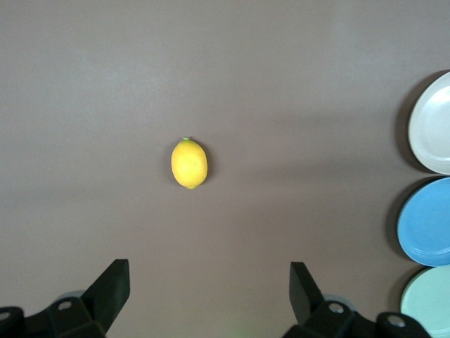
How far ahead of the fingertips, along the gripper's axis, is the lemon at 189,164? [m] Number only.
0.307

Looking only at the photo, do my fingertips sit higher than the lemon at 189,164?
no

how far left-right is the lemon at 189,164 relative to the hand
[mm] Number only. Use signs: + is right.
-54

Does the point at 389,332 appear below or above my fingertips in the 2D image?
below

